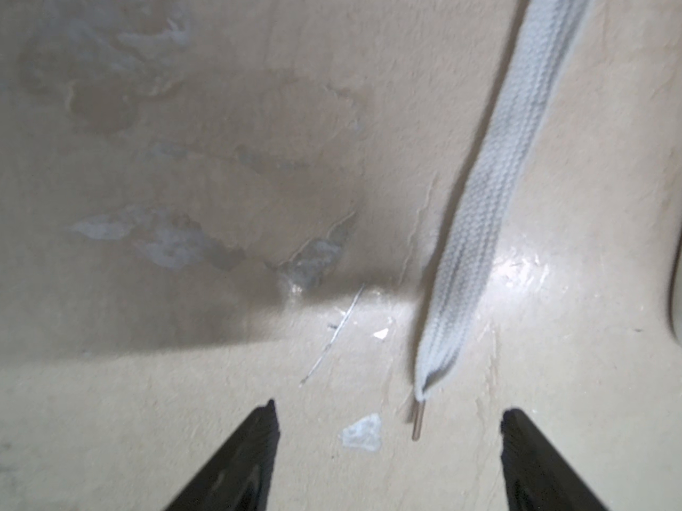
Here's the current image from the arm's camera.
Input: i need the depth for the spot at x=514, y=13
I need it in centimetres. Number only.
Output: 8.6
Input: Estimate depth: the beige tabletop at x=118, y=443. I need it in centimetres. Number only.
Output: 13.3
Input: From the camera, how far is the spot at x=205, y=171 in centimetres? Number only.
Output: 9.9
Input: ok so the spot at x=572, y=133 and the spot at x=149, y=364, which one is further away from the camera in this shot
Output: spot at x=149, y=364
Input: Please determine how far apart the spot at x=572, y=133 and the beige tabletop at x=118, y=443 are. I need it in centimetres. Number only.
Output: 17.3
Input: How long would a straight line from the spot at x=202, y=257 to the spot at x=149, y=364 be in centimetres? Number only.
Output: 3.8
